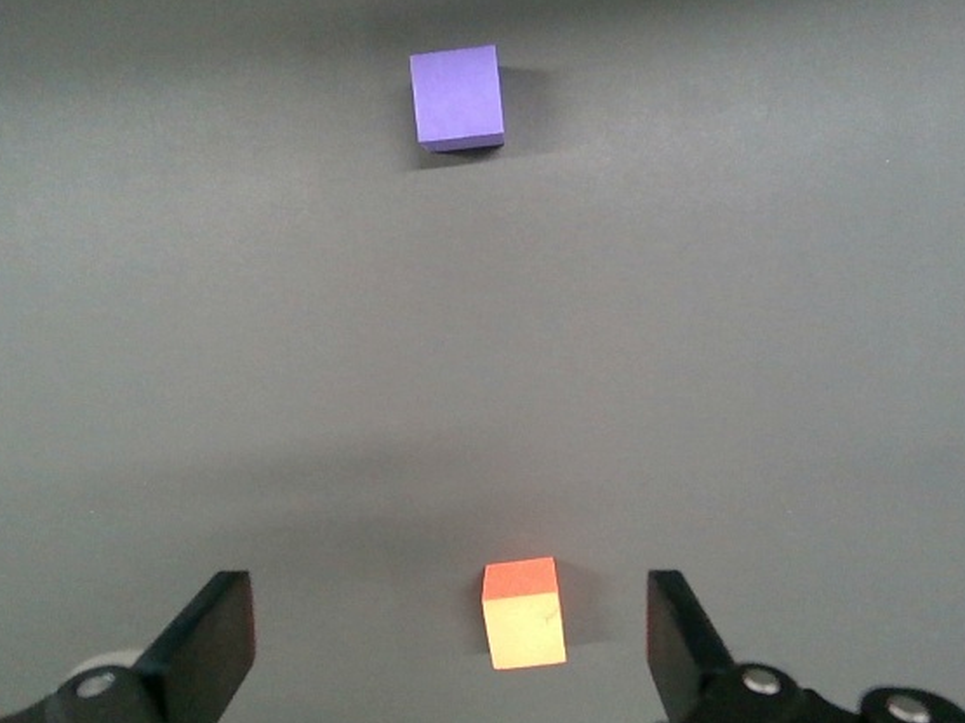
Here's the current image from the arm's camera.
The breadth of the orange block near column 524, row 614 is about six centimetres.
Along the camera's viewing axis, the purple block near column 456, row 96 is forty-eight centimetres out.
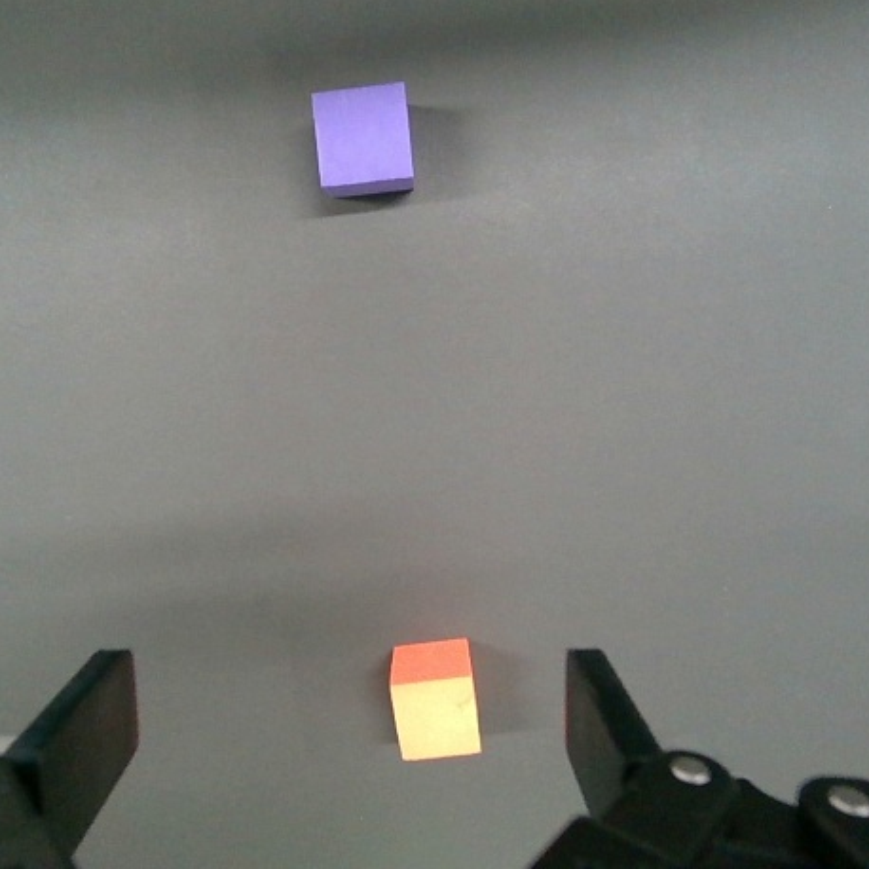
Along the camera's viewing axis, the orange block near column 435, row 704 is fifty-four centimetres out.
